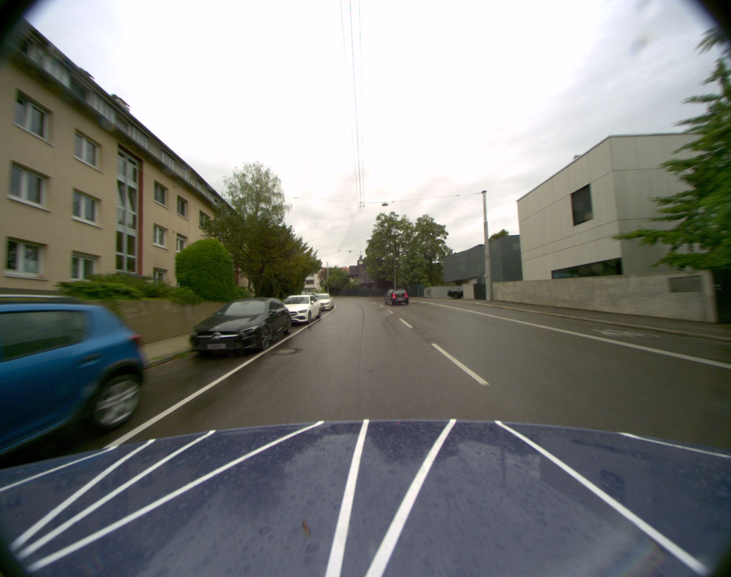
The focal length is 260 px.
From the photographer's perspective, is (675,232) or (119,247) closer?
(675,232)

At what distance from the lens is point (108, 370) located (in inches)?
117

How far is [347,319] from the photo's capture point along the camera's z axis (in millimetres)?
15038

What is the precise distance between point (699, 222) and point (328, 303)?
794 inches

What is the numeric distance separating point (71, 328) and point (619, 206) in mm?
17217

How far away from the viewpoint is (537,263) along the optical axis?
54.7 feet

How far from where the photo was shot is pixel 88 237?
1182cm

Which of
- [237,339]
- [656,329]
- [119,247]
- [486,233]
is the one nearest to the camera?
[237,339]

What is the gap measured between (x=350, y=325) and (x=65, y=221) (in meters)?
12.9

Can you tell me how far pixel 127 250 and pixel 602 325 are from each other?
23099 mm

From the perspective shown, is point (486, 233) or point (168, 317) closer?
point (168, 317)

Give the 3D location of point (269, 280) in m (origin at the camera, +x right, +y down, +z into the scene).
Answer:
(-8.22, -0.92, 21.66)

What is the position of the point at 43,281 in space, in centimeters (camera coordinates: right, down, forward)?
(-1273, -38, 1010)

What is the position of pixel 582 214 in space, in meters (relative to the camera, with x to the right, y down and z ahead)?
(11.14, -3.97, 13.28)

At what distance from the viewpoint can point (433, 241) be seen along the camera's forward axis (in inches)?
1626

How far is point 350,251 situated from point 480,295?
24046mm

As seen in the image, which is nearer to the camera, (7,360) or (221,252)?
(7,360)

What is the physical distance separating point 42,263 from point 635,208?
2483 centimetres

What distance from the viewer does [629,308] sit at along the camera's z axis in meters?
9.35

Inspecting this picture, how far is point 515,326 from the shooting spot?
9.62 meters

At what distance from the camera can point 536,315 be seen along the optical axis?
39.5ft

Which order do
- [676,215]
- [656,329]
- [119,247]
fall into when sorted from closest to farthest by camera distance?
[656,329] → [676,215] → [119,247]

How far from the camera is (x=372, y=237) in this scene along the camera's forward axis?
4508 cm
